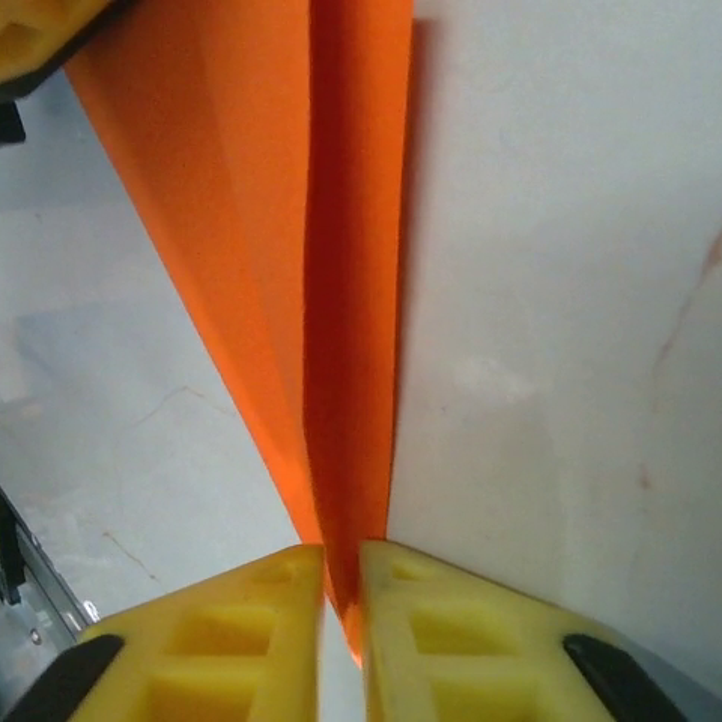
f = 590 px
The sideways and vertical offset from the gripper's axis to the folded paper at column 349, row 301 is 0.0 centimetres right and 4.4 centimetres up.
